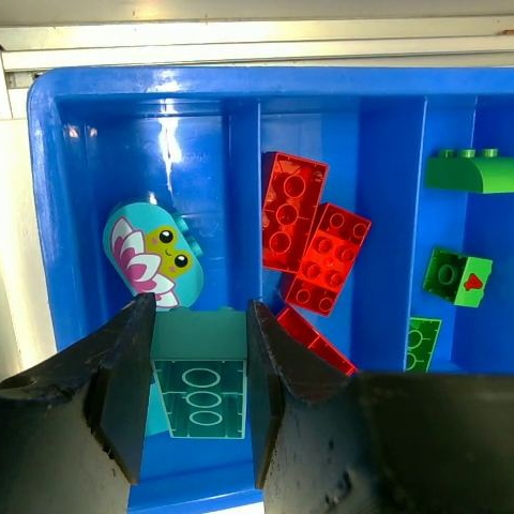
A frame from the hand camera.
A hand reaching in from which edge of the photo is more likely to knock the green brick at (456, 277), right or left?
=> Right
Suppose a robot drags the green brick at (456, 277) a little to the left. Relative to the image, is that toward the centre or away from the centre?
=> Toward the centre
